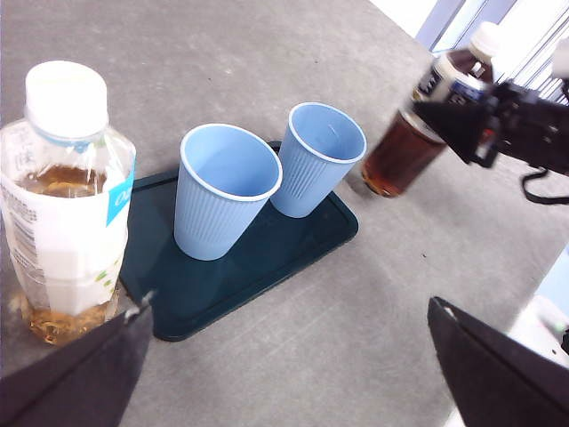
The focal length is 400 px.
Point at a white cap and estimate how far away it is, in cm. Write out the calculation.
Pixel: (66, 92)
Opposite edges: (67, 61), (67, 137)
Apparent span = 137 - 61 = 76 px
True span: about 3.3 cm
Distance = focal length * true span / apparent span = 400 * 3.3 / 76 = 17.4 cm
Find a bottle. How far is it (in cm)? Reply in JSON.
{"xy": [459, 77], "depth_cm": 40.1}
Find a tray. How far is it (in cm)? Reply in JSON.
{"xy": [196, 291], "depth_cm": 36.5}
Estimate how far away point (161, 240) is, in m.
0.382
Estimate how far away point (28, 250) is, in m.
0.211
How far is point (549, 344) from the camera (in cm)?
50.2
